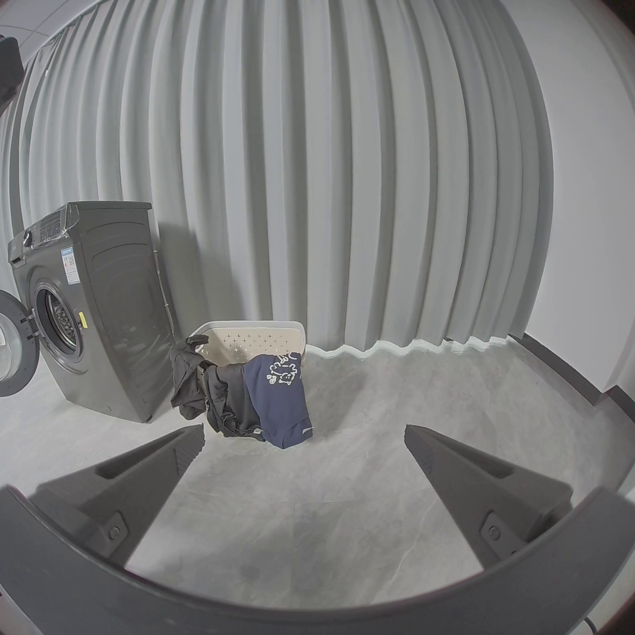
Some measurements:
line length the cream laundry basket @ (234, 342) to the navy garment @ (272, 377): 35 centimeters
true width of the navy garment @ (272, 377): 14 centimeters
